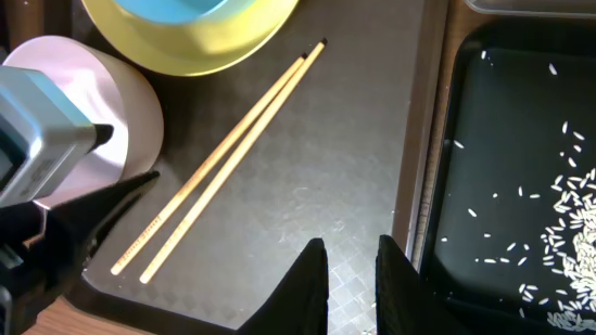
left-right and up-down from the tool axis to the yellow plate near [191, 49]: 112 mm left, 24 mm up
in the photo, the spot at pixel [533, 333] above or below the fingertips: Below
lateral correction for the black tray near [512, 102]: Right
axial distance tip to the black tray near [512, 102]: 131 mm
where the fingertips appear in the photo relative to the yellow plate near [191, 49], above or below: Below
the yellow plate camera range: 255 mm
